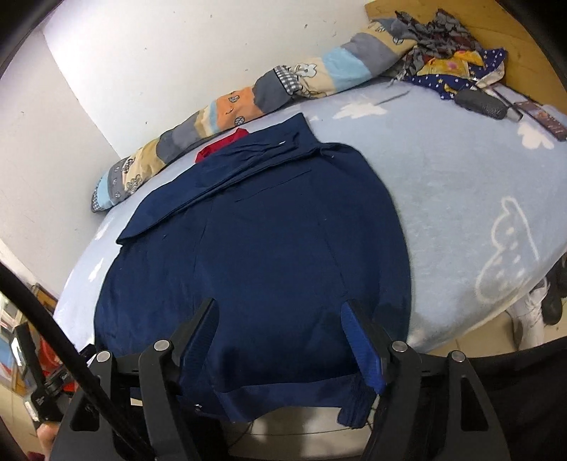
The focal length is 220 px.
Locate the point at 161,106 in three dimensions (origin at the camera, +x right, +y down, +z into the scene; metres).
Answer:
(-0.738, -0.864, 1.026)

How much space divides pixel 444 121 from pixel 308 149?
0.276 meters

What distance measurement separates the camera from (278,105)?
64.7 centimetres

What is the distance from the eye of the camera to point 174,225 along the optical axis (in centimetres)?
37.3

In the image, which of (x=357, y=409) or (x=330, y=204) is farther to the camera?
(x=330, y=204)

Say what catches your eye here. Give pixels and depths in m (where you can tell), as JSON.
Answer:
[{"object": "dark box", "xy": [542, 118]}, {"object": "grey roll", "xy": [480, 103]}, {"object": "jacket", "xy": [269, 255], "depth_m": 0.228}]

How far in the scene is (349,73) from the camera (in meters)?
0.518

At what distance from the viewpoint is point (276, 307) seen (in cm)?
19.7

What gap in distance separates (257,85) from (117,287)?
30.38 inches

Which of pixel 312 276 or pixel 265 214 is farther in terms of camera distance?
pixel 265 214

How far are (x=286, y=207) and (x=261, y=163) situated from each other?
14.1cm

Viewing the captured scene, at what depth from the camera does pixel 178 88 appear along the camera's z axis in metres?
0.963

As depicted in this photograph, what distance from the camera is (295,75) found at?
573 mm

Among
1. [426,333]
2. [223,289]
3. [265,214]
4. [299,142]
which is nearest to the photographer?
[426,333]

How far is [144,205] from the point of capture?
524 millimetres

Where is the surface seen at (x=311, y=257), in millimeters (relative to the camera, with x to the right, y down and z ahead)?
(32, 14, 208)

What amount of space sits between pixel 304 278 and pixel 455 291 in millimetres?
146

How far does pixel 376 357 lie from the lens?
6.9 centimetres
